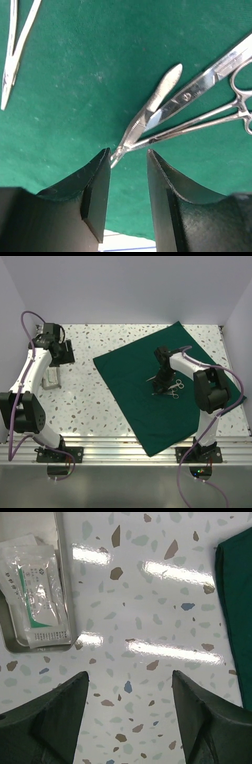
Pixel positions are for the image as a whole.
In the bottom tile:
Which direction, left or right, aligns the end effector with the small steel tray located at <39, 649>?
Left.
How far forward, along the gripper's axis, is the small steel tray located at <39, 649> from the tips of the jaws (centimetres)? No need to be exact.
10 centimetres.
